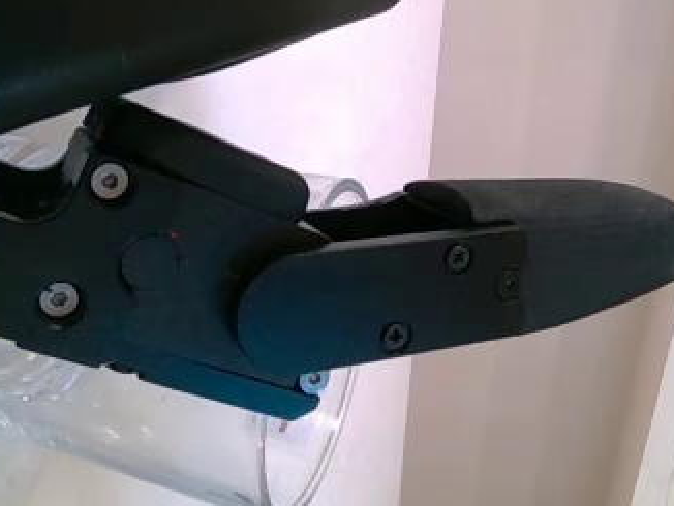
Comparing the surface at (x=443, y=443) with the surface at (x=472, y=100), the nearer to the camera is the surface at (x=472, y=100).
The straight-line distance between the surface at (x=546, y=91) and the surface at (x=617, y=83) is 4.9 centimeters.
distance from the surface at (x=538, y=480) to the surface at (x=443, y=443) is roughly 9.1 centimeters
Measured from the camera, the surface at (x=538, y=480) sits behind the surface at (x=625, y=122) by 15.3 centimeters.
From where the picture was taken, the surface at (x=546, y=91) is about 46.6 centimeters away.
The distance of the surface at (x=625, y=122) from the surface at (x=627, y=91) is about 2.4 centimeters.
